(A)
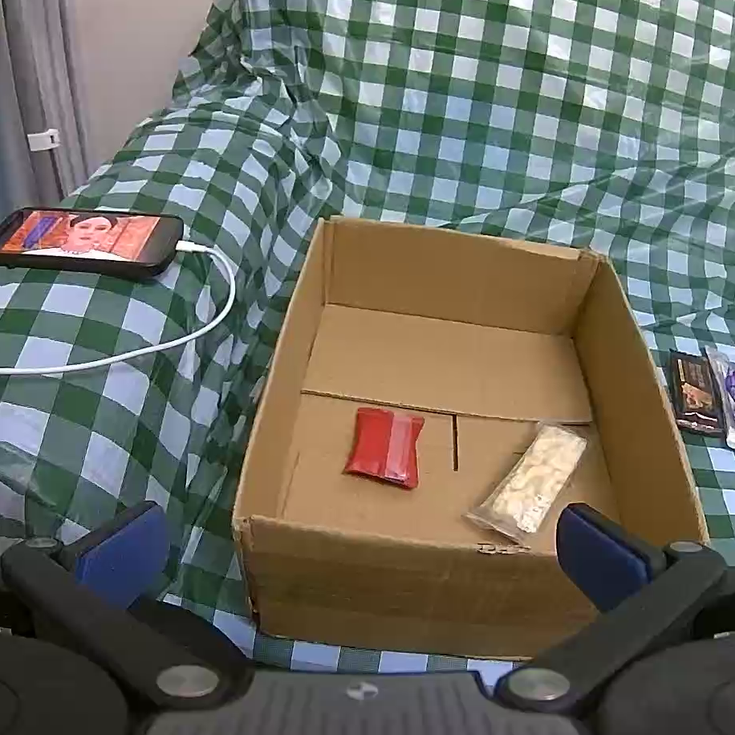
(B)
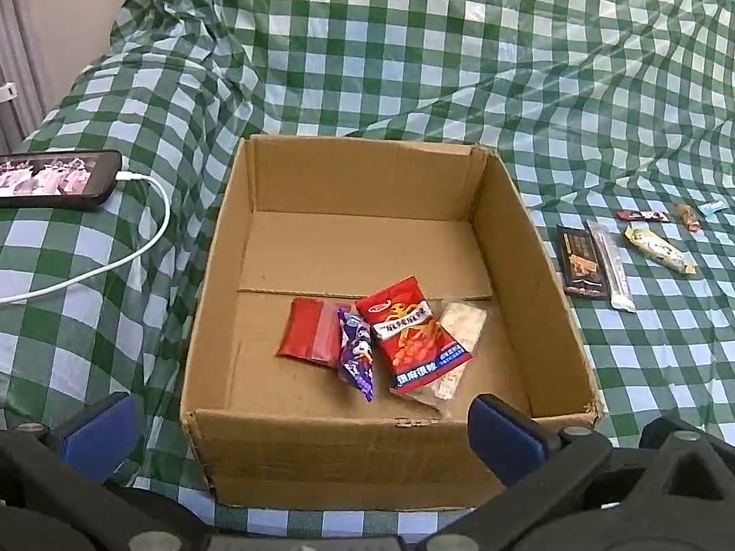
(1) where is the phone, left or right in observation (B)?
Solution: left
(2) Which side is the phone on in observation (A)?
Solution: left
